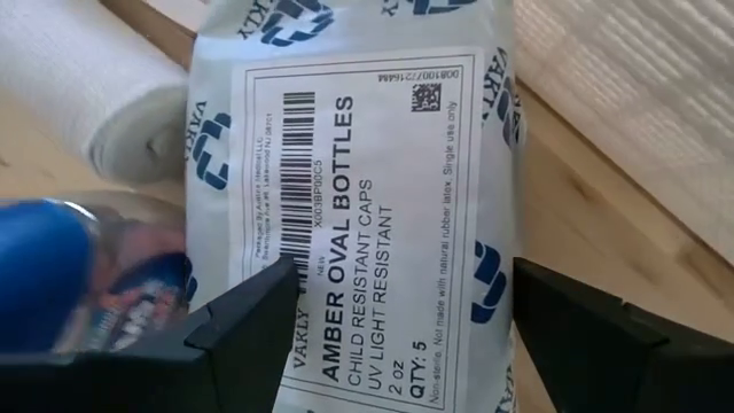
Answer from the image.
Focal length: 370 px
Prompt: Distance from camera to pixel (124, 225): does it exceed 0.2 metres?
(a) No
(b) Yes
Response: a

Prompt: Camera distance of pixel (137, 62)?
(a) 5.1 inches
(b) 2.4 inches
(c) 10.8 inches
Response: a

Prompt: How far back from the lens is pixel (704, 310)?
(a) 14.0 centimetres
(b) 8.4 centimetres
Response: a

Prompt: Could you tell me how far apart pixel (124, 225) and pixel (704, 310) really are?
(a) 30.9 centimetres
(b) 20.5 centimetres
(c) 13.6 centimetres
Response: b

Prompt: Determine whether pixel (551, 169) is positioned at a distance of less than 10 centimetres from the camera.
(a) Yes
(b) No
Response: b

